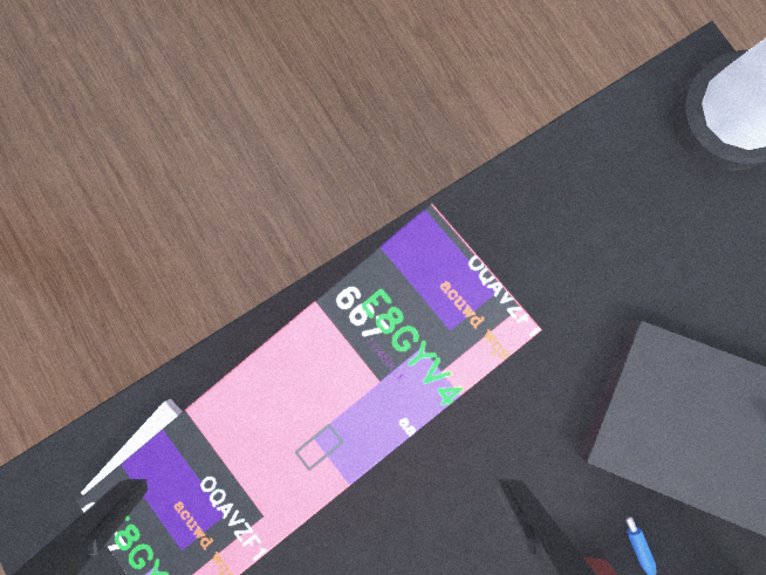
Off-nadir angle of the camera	4°
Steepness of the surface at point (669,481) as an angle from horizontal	0°
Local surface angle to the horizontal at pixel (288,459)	0°
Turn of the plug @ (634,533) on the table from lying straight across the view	69°
